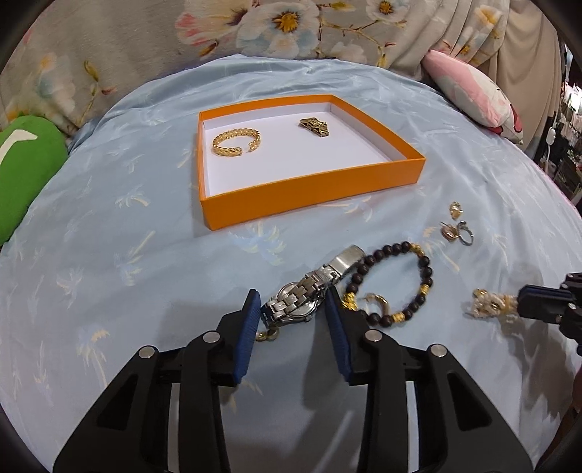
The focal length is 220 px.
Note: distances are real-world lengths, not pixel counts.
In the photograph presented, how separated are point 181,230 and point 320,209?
0.367ft

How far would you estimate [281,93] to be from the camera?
38.5 cm

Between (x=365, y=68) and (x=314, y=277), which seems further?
(x=365, y=68)

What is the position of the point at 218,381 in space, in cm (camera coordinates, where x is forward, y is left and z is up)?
(6.3, 2.5, -5.0)

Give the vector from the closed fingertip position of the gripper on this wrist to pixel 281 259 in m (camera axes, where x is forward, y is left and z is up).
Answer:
(0.015, 0.006, 0.019)

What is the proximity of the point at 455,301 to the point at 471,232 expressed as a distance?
84 mm

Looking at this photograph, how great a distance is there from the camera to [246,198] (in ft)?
0.49

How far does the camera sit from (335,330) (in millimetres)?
90

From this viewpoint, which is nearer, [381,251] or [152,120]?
[381,251]

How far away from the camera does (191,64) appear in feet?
1.22

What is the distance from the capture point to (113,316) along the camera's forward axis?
0.366 feet

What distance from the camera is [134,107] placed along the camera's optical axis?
333 millimetres

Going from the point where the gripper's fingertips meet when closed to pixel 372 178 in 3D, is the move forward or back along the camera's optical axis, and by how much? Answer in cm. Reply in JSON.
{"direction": "forward", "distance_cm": 4.6}

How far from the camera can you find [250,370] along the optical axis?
100 millimetres

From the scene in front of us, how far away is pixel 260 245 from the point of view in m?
0.15

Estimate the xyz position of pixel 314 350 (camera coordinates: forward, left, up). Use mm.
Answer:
(107, -13, -61)

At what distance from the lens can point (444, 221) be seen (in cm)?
16.9

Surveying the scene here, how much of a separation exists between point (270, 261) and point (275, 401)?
3.38 inches

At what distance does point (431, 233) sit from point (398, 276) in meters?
0.06

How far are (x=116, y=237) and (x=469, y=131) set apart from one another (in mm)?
679

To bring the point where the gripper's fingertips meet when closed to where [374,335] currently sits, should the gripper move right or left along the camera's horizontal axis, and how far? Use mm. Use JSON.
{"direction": "right", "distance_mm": 32}

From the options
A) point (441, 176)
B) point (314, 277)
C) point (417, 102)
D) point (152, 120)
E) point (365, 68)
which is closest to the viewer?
point (314, 277)

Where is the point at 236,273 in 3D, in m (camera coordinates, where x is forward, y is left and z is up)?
(0.138, 0.034, -0.024)

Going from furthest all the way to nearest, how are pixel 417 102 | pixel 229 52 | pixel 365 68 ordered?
pixel 365 68 → pixel 417 102 → pixel 229 52

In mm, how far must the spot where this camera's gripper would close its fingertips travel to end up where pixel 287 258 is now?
25

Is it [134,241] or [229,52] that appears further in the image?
[229,52]

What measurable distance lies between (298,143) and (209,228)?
0.15 m
